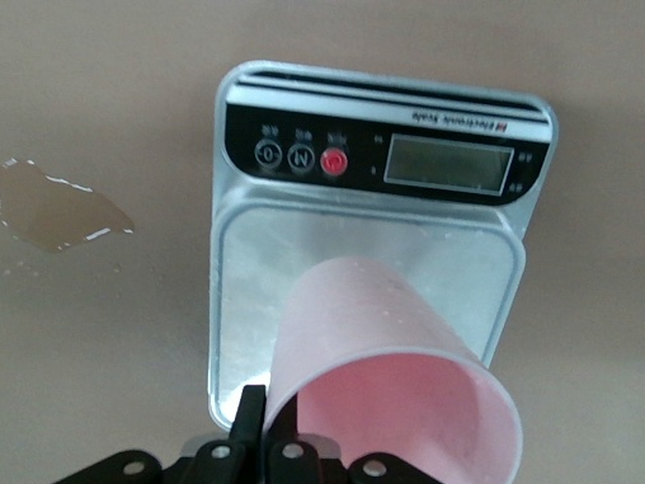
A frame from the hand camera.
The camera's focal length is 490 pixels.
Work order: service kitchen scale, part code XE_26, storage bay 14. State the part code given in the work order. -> XE_26
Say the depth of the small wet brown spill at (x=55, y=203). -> Roughly 24.8 cm.
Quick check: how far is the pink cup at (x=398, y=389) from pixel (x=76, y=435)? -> Roughly 25.1 cm.
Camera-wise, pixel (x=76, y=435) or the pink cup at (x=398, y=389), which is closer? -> The pink cup at (x=398, y=389).
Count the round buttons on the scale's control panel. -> There are three round buttons.
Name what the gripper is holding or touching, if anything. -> a pink cup
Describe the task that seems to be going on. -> The gripper seems to be placing a cup on a scale or lifting it off.
